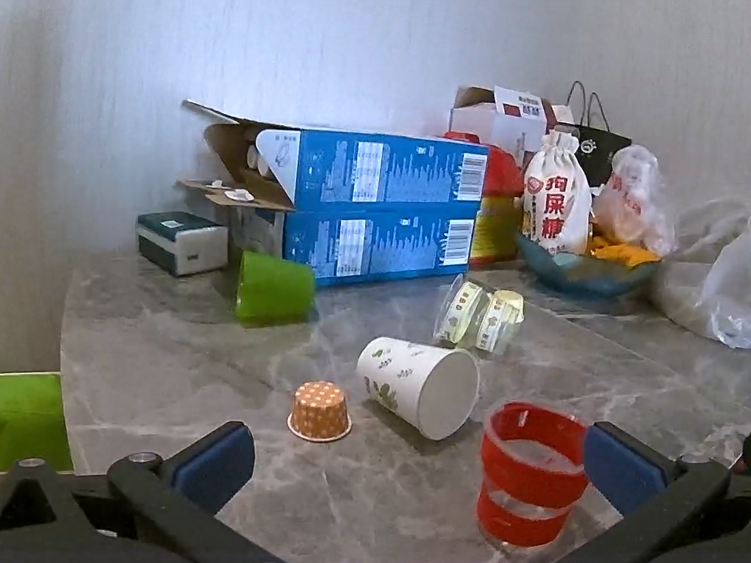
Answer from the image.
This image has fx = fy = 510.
Loading items starting from the right side of the image, is the white paper cup located at (x=426, y=385) loaded after or before the green cup located at (x=275, y=292)?
Before.
If the arm adds an item to the left end of the row formed by the green cup located at (x=275, y=292) and the white paper cup located at (x=426, y=385), which one does it go next to, the green cup located at (x=275, y=292) or the white paper cup located at (x=426, y=385)?
The green cup.
Ranking the objects by how close they appear to the image's bottom edge, closest first, does the green cup located at (x=275, y=292) rank above the white paper cup located at (x=426, y=385)?
No.
Does the white paper cup located at (x=426, y=385) fail to be farther from the lens than the green cup located at (x=275, y=292)?
Yes.
